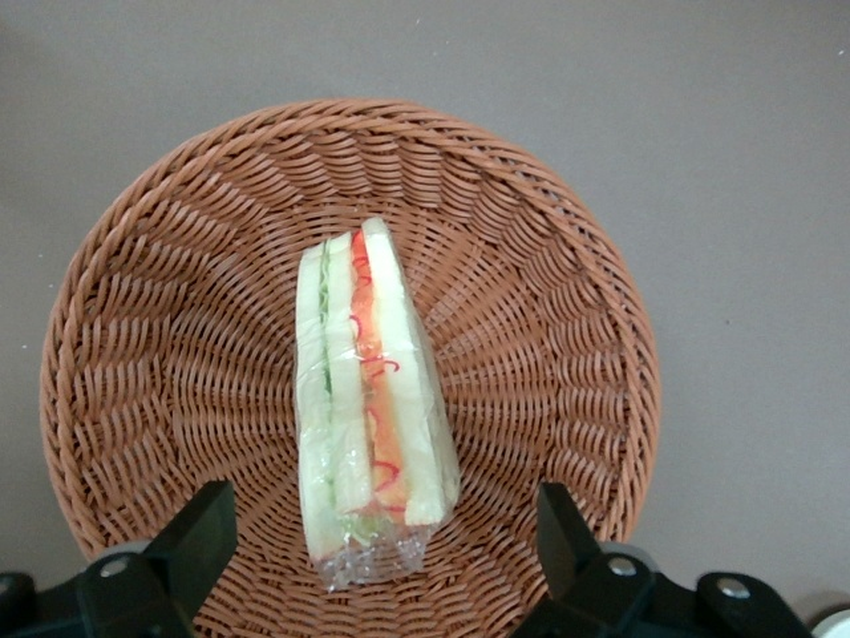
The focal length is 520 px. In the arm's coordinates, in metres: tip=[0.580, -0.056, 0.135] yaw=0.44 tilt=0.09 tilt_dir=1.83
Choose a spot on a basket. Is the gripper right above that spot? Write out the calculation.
Basket: at (133, 332)
Where the gripper would land: (391, 479)
Offset right in the picture ≈ -0.137 m
Offset up in the picture ≈ 0.044 m
Picture right, in the arm's axes = (cos(yaw), sin(yaw)) = (cos(0.44), sin(0.44)) = (0.905, 0.426)
Picture up, in the arm's axes = (-sin(yaw), cos(yaw)) = (-0.426, 0.905)
Move = offset right · picture right + offset up · picture up = -0.137 · (0.905, 0.426) + 0.044 · (-0.426, 0.905) = (-0.143, -0.019) m
Goal = tip + move = (0.580, -0.056) + (-0.143, -0.019) = (0.437, -0.075) m
Distance to move = √((-0.143)² + (-0.019)²) = 0.144 m
Lined up (within 0.02 m)? 0.144 ≥ 0.02, so no
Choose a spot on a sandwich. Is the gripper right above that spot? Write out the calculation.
Sandwich: at (372, 414)
Where the gripper would land: (391, 479)
Offset right in the picture ≈ -0.008 m
Offset up in the picture ≈ 0.019 m
Picture right, in the arm's axes = (cos(yaw), sin(yaw)) = (cos(0.44), sin(0.44)) = (0.905, 0.426)
Picture up, in the arm's axes = (-sin(yaw), cos(yaw)) = (-0.426, 0.905)
Move = offset right · picture right + offset up · picture up = -0.008 · (0.905, 0.426) + 0.019 · (-0.426, 0.905) = (-0.015, 0.014) m
Goal = tip + move = (0.580, -0.056) + (-0.015, 0.014) = (0.565, -0.042) m
Distance to move = √((-0.015)² + 0.014²) = 0.021 m
Lined up (within 0.02 m)? 0.021 ≥ 0.02, so no
